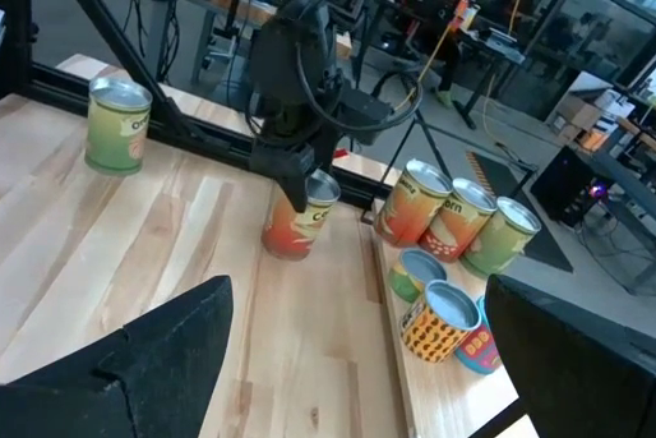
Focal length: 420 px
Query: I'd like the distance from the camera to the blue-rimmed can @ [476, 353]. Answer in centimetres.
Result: approx. 43.3 centimetres
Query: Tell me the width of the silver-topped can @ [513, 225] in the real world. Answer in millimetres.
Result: approx. 60 millimetres
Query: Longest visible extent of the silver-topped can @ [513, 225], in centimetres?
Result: approx. 10.5 centimetres
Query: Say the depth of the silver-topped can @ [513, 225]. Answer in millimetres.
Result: approx. 535 millimetres
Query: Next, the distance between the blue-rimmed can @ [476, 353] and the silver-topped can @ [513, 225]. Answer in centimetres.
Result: approx. 18.8 centimetres
